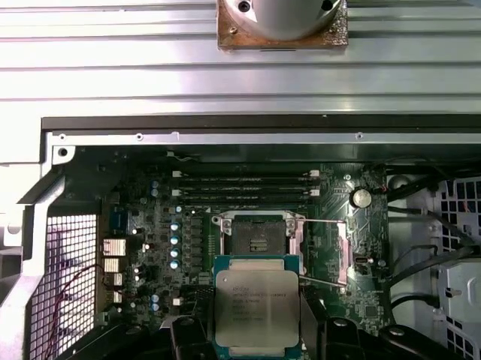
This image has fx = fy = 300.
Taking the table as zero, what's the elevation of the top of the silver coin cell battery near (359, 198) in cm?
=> 2.1 centimetres
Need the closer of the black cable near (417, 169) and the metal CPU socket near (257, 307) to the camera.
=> the metal CPU socket
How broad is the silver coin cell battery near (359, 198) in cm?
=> 2.4 centimetres
